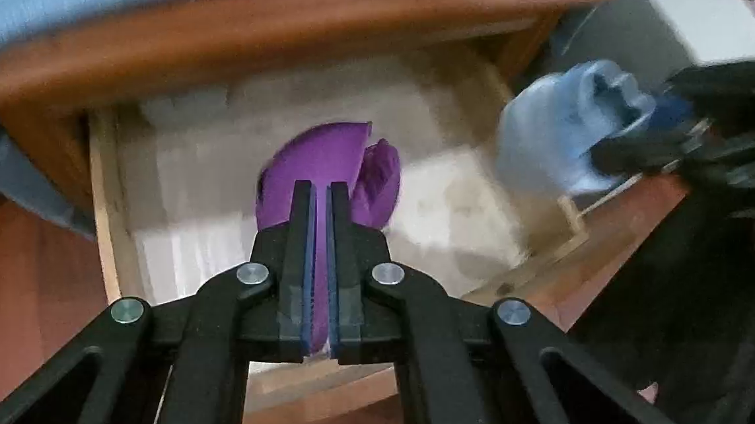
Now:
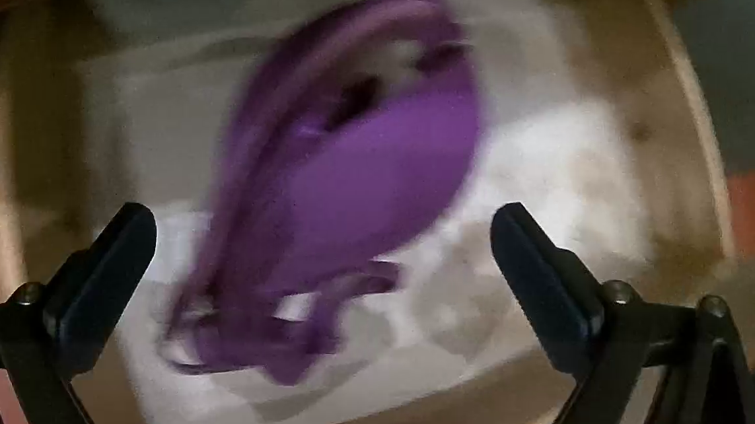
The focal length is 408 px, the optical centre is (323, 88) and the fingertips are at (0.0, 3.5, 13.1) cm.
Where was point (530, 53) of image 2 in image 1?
[413, 122]
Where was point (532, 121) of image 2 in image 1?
[414, 164]
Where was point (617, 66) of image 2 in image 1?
[480, 122]
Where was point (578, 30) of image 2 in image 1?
[449, 103]
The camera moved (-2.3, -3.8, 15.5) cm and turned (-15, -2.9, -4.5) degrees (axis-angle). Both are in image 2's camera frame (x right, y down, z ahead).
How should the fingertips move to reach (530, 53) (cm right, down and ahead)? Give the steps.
Same point in image 1: (413, 122)
Lens distortion: too large to triangulate
Depth by eye ~ 23.4 cm
Right of the camera ~ 13.1 cm
Down from the camera ~ -2.2 cm
From the fingertips = (right, down, depth) - fingertips = (13.1, -2.2, 23.4) - (0.0, 3.5, 13.1) = (13.1, -5.7, 10.3) cm
Between the fingers? no
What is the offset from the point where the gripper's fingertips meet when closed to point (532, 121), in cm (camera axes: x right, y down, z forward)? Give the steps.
Same point in image 1: (414, 164)
Lens distortion: too large to triangulate
Depth by eye ~ 22.0 cm
Right of the camera ~ 12.5 cm
Down from the camera ~ 2.0 cm
From the fingertips = (right, down, depth) - fingertips = (12.5, 2.0, 22.0) - (0.0, 3.5, 13.1) = (12.5, -1.5, 8.9) cm
Between the fingers? no
